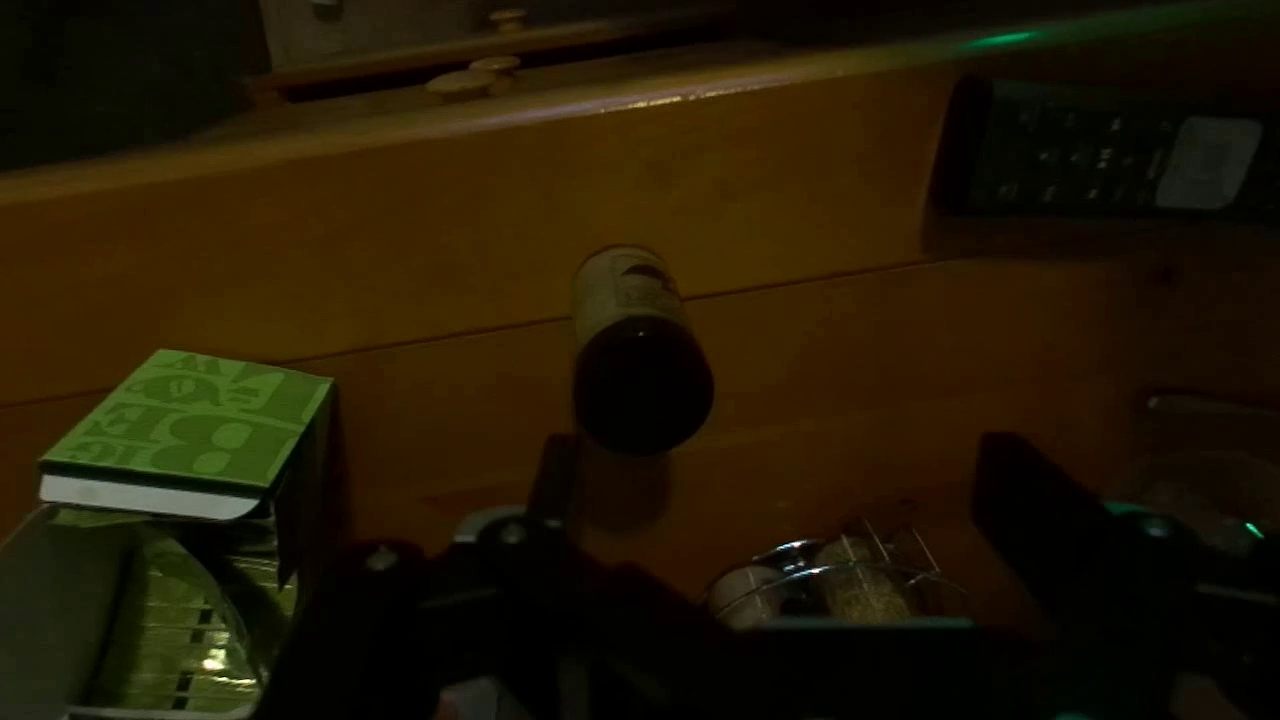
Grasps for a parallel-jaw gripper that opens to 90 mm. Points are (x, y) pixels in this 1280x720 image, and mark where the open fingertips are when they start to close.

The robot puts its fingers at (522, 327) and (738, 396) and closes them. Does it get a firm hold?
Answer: Yes

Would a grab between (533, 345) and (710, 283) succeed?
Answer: Yes

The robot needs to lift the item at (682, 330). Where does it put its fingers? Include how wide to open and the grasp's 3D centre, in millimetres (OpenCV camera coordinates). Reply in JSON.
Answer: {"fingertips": [[542, 367], [731, 339]], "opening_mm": 69, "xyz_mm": [-3, -4, 264]}

